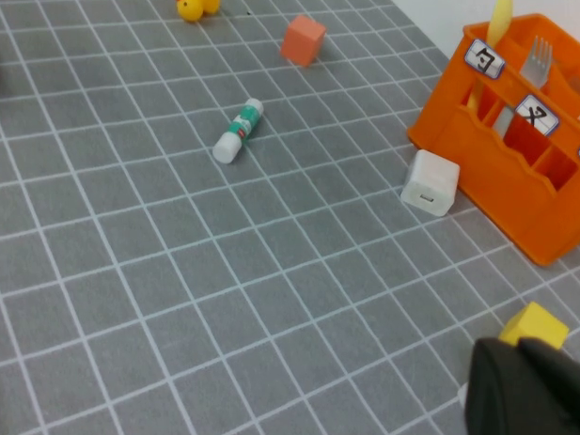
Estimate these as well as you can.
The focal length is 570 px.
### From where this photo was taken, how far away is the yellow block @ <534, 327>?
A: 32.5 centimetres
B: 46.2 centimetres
B: 46.2 centimetres

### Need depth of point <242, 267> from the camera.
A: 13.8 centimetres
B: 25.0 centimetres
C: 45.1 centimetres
C: 45.1 centimetres

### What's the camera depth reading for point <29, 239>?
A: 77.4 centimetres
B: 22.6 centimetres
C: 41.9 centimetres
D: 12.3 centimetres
C: 41.9 centimetres

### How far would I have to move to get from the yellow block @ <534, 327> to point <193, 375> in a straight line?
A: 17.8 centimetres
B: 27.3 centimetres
B: 27.3 centimetres

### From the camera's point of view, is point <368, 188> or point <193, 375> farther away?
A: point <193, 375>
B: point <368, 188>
B: point <368, 188>

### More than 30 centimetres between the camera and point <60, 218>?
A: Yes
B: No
A: Yes

